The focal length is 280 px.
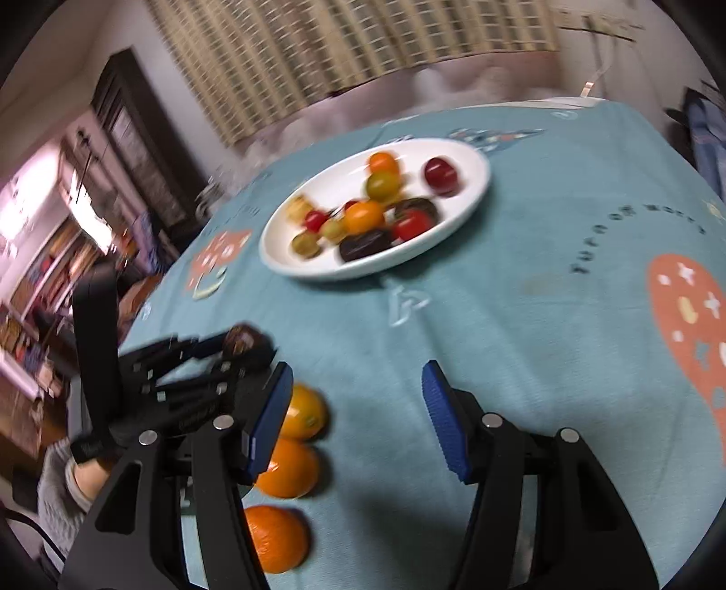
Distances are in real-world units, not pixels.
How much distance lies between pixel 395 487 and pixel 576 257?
18.0 centimetres

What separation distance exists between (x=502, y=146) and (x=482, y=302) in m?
0.23

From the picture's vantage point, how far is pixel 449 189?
0.24 meters

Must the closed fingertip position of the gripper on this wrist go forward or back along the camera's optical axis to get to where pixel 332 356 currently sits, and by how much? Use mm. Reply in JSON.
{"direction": "forward", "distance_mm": 60}

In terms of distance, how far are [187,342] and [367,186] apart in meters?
0.23

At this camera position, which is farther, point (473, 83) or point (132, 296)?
point (132, 296)

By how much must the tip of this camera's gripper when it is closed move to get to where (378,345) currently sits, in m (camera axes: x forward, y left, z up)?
(0.050, -0.012, 0.005)

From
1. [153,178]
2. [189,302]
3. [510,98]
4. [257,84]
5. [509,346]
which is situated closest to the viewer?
[509,346]

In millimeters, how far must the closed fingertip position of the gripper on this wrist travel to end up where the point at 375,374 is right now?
39

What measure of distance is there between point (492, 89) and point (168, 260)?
2.16m

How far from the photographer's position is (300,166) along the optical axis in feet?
1.77

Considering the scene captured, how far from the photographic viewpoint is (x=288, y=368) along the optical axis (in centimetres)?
11.0

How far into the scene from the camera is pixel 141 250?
157.1 cm

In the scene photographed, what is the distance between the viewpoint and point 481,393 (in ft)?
0.42

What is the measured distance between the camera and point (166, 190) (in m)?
1.29

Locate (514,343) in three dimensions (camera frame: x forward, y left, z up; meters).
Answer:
(0.137, -0.088, -0.026)

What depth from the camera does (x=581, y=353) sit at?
11.0cm

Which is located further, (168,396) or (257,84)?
(257,84)

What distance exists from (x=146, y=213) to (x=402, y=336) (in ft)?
6.75

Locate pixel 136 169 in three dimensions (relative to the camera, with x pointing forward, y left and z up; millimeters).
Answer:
(1212, 1422, 817)

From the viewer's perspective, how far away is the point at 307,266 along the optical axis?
0.866ft

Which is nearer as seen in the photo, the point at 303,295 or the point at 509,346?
the point at 509,346

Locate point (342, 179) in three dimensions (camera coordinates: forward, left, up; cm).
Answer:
(36.4, 2.2, 16.4)

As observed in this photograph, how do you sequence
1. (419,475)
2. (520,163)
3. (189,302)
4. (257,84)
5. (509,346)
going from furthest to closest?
(257,84)
(189,302)
(520,163)
(509,346)
(419,475)

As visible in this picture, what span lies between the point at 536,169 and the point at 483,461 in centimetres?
27.3

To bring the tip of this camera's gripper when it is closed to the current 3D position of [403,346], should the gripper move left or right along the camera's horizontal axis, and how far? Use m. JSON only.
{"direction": "right", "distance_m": 0.027}

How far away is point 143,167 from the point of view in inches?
46.61
